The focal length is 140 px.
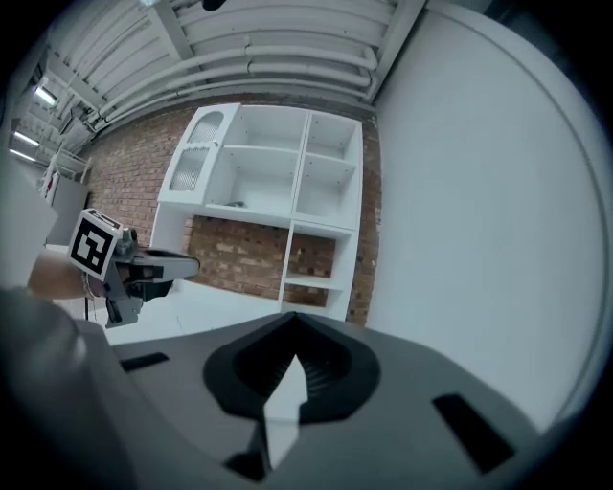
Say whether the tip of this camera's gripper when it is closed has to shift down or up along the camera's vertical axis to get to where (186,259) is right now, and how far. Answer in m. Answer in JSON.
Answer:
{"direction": "up", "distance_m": 0.027}

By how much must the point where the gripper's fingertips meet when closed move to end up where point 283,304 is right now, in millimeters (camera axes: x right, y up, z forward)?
(-99, -298, 683)

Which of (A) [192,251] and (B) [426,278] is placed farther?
(A) [192,251]

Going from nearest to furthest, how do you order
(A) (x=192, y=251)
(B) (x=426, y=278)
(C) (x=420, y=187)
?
(B) (x=426, y=278), (C) (x=420, y=187), (A) (x=192, y=251)

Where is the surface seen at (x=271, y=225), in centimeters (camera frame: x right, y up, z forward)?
(-17.0, 10.3, 80.4)

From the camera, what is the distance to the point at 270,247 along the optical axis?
87.8 cm

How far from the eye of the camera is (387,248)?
0.831 meters

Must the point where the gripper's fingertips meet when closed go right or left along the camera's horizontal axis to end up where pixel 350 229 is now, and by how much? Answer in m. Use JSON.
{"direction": "right", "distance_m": 0.218}

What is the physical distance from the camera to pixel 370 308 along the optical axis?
0.889m

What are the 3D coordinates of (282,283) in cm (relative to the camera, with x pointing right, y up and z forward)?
(-8.0, -16.4, 57.7)

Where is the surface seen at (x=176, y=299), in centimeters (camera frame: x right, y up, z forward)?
(-80.0, -35.7, 72.5)

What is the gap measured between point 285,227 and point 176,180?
0.636 meters

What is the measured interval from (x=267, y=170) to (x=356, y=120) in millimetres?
962

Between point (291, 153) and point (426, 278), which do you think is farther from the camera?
point (291, 153)

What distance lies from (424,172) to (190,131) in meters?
1.270

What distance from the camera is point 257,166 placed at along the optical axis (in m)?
0.751

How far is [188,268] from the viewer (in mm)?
200

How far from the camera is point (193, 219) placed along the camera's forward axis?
84.8 centimetres

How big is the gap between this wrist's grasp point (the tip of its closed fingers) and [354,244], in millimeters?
557

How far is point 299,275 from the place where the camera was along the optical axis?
0.807 m

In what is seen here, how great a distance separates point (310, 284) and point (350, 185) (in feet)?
1.749

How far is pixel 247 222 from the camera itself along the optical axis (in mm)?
875

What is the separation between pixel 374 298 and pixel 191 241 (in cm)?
128.6

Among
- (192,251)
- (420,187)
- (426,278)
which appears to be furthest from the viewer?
(192,251)

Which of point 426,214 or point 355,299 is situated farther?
point 355,299

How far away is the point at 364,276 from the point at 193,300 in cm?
110.1

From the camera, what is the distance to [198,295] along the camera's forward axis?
74.8 cm
